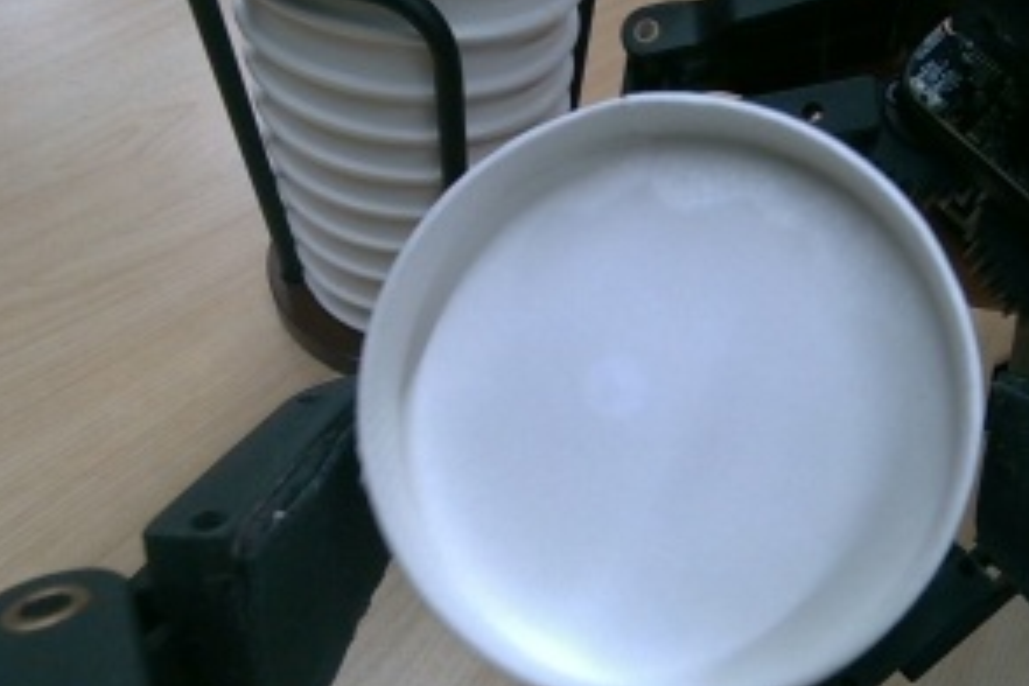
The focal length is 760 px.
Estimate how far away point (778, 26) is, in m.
0.13
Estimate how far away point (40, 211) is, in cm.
27.2
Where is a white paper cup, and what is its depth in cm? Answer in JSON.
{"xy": [670, 372], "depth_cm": 8.0}
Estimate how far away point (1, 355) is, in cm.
23.3
